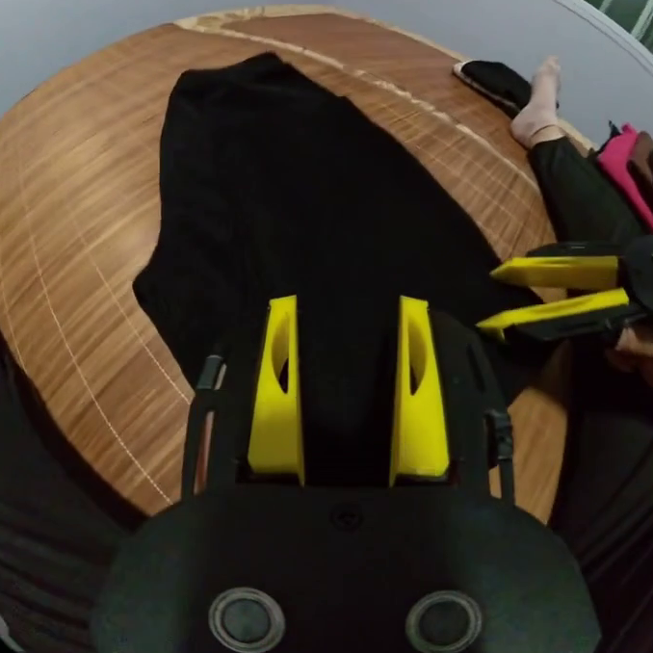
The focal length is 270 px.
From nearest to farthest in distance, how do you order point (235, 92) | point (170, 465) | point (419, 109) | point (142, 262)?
point (170, 465)
point (142, 262)
point (235, 92)
point (419, 109)

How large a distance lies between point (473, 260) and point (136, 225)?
1.382 feet

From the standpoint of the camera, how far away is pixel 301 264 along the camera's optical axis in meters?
0.265

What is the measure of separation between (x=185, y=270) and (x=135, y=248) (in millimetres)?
97

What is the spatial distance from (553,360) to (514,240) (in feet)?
0.632

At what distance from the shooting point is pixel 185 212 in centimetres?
27.1

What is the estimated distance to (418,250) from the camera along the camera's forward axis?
0.940 feet

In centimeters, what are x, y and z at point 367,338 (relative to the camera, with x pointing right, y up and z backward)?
(3.8, -1.1, -25.2)

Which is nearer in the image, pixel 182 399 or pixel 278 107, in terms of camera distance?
pixel 182 399

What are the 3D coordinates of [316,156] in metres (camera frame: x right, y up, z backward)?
(-0.016, 0.220, -0.311)

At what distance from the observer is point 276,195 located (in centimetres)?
28.8

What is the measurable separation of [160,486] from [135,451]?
4.0 cm

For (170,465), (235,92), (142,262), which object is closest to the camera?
(170,465)

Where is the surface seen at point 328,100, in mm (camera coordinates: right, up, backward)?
(-2, 372, -354)

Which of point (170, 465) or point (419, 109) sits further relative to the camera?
point (419, 109)

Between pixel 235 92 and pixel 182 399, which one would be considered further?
pixel 235 92

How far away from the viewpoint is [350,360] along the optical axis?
0.801ft

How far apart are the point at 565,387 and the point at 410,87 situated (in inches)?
28.89

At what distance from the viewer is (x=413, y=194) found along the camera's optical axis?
1.018 ft

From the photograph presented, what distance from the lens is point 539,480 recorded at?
241 mm

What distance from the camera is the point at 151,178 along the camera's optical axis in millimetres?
305

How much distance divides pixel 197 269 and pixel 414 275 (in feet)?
0.732

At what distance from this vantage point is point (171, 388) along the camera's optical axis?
8.99 inches
